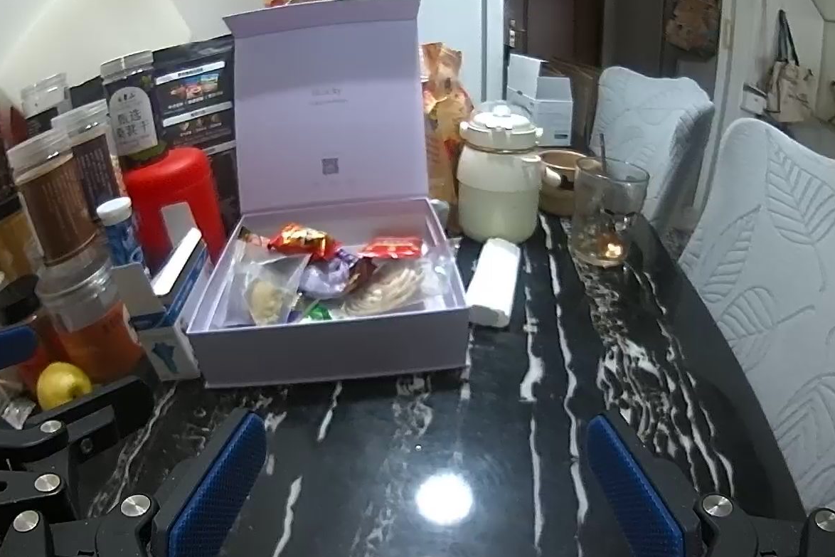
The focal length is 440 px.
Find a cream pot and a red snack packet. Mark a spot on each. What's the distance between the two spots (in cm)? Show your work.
Cream pot: at (501, 173), depth ≈ 45.8 cm
Red snack packet: at (386, 247), depth ≈ 42.0 cm
Offset in the image plane ≈ 14.6 cm
Depth offset = 45.8 - 42.0 = 3.8 cm
Total distance = √(offset in the image plane² + depth offset²) = √(14.6² + 3.8²) = 15.1 cm
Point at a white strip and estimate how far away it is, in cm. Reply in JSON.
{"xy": [327, 417], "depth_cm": 31.0}
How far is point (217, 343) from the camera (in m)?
0.309
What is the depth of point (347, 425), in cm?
30.5
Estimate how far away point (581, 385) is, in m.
0.332
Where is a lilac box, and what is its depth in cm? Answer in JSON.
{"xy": [327, 77], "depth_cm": 46.0}
